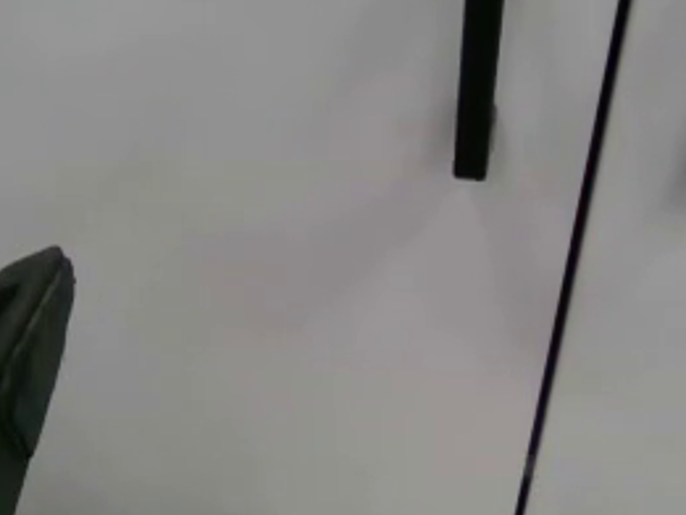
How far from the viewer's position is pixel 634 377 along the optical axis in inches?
12.19

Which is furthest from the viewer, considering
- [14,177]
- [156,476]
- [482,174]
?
[156,476]

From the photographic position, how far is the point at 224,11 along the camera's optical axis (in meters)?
0.26

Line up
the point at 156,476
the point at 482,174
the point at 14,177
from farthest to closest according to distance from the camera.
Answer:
1. the point at 156,476
2. the point at 14,177
3. the point at 482,174

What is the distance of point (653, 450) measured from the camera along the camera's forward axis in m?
0.33

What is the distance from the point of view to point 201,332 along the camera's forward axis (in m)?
0.35

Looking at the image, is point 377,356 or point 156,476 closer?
point 377,356

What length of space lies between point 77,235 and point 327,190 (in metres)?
0.11

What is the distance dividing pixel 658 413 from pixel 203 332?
0.18m

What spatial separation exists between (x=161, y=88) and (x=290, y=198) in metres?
0.06

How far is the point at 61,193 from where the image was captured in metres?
0.32

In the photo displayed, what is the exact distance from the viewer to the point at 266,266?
0.32 meters

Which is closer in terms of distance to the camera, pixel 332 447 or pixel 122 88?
pixel 122 88

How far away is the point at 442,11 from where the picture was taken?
0.24m

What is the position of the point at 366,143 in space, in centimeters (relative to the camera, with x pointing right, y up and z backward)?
(0.7, 3.6, -27.7)

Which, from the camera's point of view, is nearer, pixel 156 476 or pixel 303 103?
pixel 303 103

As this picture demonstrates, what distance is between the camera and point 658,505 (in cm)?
34.9

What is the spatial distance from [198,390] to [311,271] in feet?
0.31

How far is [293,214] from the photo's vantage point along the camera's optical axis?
0.30 metres

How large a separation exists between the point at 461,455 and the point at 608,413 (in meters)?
0.07

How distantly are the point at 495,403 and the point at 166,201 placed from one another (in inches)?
5.79

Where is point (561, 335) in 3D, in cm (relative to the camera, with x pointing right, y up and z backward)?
(7.8, -2.8, -30.7)

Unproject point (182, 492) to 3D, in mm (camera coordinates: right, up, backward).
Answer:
(-81, -119, -429)
